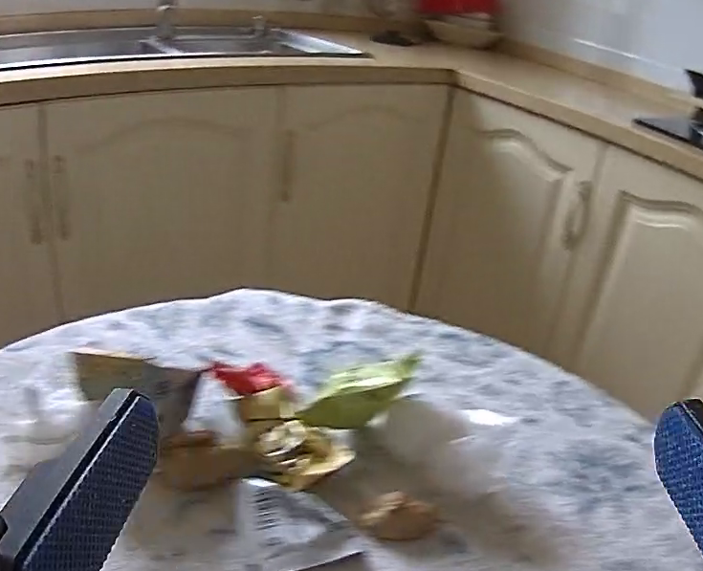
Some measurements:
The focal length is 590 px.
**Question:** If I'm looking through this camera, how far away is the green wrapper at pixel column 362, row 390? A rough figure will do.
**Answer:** Estimated at 34 centimeters.

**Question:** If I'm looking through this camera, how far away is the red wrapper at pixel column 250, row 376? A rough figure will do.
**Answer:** Estimated at 36 centimeters.

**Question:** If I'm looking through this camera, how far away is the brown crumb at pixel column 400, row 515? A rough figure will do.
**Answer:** Estimated at 29 centimeters.

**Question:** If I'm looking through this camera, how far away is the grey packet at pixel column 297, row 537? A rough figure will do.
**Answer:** Estimated at 29 centimeters.

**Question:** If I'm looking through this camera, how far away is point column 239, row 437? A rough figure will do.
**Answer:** Estimated at 34 centimeters.

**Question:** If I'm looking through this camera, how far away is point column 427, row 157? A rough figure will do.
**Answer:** Estimated at 132 centimeters.

